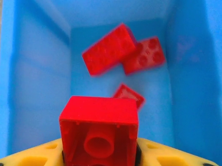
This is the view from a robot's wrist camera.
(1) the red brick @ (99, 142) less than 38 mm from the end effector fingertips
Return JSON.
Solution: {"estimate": true}
